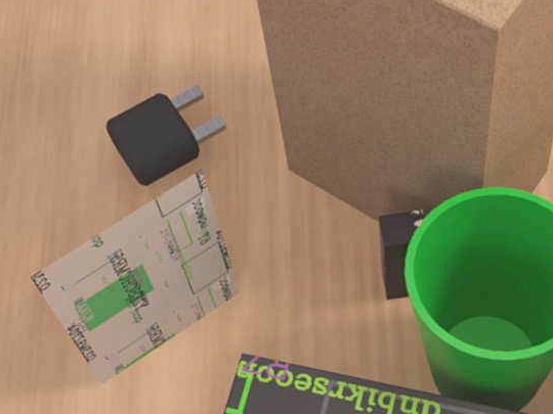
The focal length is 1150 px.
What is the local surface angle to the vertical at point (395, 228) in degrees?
about 90°
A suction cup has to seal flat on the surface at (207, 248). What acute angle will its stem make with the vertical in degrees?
about 90°
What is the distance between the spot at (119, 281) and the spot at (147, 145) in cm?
about 10.3 centimeters
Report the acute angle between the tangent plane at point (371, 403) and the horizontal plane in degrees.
about 0°
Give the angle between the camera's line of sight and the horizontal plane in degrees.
about 60°
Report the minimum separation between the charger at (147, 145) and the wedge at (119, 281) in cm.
about 1.2 centimeters
